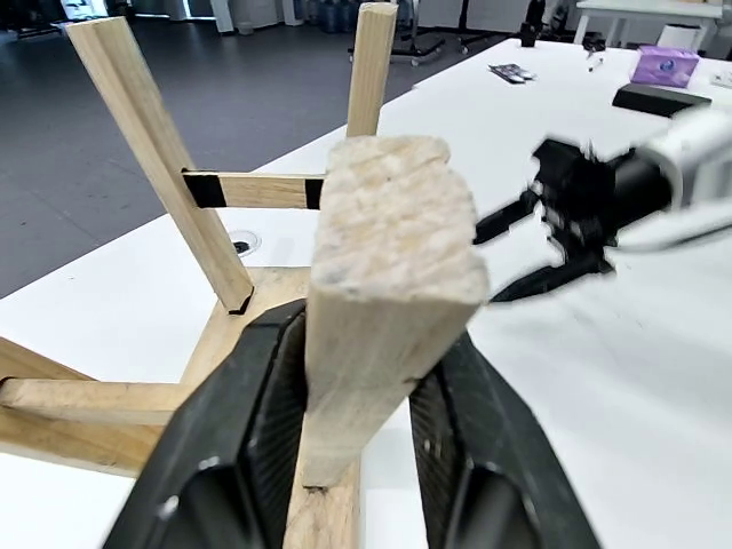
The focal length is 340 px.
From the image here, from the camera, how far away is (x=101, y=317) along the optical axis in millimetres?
343

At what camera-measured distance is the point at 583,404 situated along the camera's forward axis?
270 mm

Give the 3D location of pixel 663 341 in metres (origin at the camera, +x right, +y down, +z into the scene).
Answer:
(0.265, 0.043, 0.308)

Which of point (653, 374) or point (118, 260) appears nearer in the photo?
point (653, 374)

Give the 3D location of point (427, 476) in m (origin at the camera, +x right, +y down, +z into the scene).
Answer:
(0.012, 0.037, 0.070)

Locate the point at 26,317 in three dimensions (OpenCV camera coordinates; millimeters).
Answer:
(-338, 25, 344)

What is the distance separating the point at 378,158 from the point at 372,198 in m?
0.013

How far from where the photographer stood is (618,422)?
0.259 meters

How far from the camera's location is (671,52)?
0.726 meters

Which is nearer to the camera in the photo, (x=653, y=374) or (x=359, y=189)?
(x=359, y=189)

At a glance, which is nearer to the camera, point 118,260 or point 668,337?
point 668,337

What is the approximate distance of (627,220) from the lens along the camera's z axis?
0.245 m

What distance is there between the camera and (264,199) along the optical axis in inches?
8.47

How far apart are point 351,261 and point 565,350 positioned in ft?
1.020

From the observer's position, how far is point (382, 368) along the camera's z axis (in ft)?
0.219

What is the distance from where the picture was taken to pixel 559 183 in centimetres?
23.2

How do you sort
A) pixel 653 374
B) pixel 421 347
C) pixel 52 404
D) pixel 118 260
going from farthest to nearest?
pixel 118 260 → pixel 653 374 → pixel 52 404 → pixel 421 347

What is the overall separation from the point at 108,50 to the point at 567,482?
229mm

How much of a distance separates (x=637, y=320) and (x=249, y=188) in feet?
1.170

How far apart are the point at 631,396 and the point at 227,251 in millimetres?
336

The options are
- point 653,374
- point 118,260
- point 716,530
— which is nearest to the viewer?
point 716,530

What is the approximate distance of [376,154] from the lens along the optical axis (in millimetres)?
73
